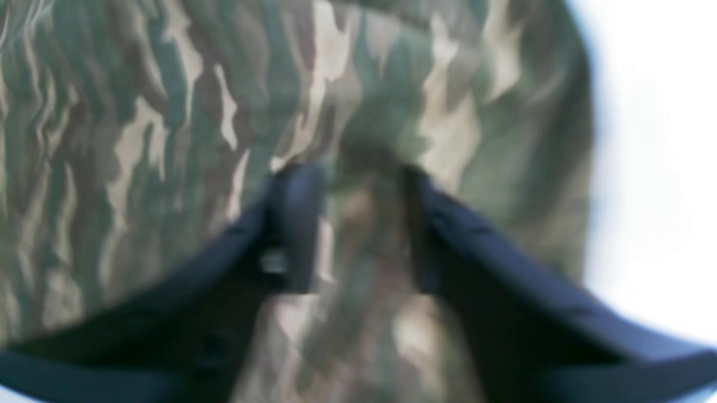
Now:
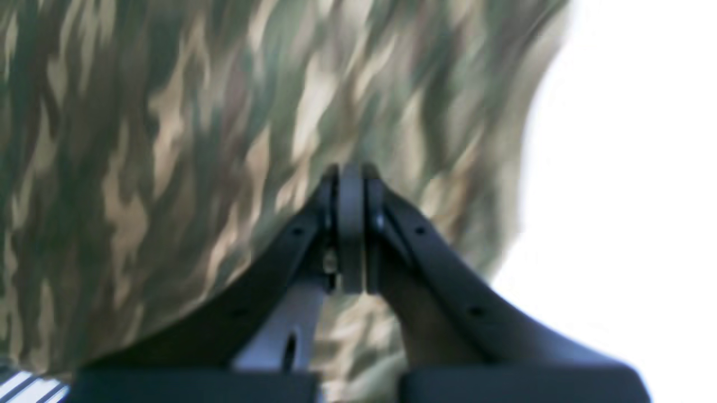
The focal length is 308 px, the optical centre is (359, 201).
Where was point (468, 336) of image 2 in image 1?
on the gripper
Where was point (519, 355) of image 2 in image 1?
on the gripper
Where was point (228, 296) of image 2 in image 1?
on the gripper
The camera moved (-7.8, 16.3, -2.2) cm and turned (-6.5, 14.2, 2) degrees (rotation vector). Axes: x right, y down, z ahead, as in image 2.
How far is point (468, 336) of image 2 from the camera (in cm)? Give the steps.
Same point in image 1: it moves with the camera, so can't triangulate
Depth by eye ≈ 5.2 cm
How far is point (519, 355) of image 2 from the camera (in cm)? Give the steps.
Same point in image 1: it moves with the camera, so can't triangulate
Depth by eye ≈ 4.8 cm
